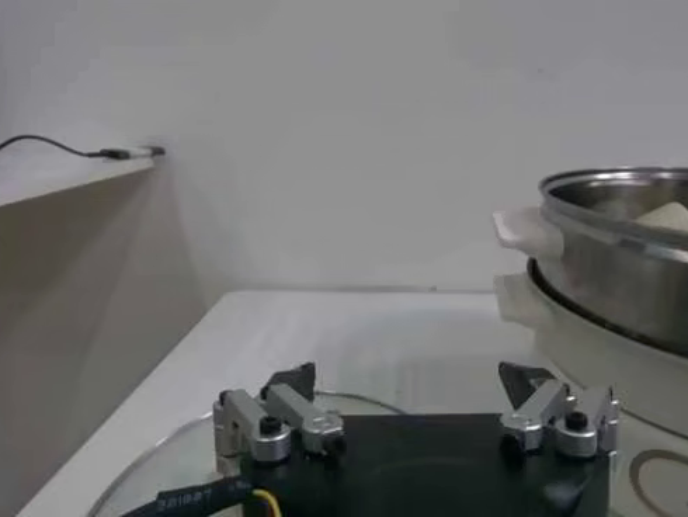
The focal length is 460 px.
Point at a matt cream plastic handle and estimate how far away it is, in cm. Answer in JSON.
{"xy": [528, 233], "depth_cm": 33.8}
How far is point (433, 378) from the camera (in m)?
0.505
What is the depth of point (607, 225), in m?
0.285
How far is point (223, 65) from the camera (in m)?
0.635
